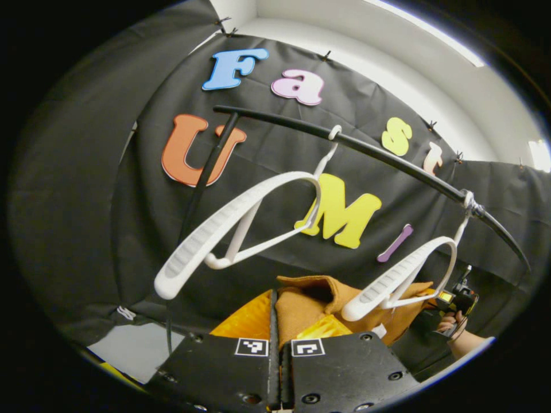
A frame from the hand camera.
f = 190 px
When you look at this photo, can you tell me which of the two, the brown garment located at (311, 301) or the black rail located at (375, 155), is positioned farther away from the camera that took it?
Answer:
black rail
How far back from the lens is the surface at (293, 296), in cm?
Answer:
12
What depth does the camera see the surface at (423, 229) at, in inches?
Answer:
27
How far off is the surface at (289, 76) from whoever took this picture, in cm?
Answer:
58
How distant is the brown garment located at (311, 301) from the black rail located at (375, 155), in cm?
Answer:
19
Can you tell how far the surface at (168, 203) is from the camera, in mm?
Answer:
570
